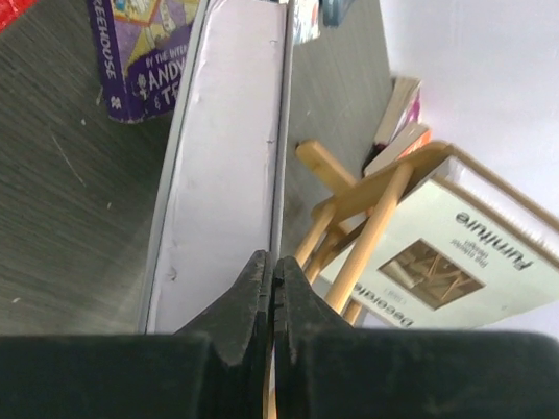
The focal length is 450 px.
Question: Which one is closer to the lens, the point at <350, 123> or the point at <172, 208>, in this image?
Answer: point at <172, 208>

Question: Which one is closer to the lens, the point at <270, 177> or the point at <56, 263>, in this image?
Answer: point at <270, 177>

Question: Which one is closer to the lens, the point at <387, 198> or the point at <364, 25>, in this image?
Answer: point at <387, 198>

